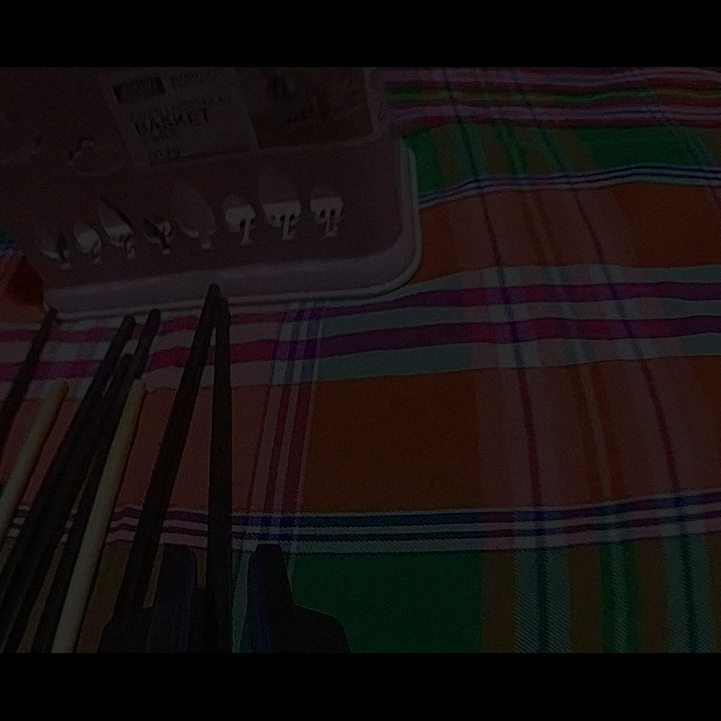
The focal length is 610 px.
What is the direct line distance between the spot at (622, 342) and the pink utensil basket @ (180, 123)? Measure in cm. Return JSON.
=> {"estimate_cm": 13.8}
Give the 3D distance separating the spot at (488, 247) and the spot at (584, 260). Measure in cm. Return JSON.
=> {"estimate_cm": 3.3}
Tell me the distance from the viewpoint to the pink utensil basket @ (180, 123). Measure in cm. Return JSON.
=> {"estimate_cm": 15.6}
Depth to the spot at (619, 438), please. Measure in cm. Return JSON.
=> {"estimate_cm": 14.6}
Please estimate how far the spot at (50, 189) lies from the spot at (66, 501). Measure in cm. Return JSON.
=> {"estimate_cm": 10.0}
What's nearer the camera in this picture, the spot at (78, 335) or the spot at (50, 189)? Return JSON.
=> {"estimate": "spot at (50, 189)"}
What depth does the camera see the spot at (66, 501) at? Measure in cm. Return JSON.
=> {"estimate_cm": 15.5}
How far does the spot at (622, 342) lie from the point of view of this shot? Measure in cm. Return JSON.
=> {"estimate_cm": 16.6}
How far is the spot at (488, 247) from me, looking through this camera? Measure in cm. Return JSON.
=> {"estimate_cm": 20.1}
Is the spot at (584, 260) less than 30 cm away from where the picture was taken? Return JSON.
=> {"estimate": true}
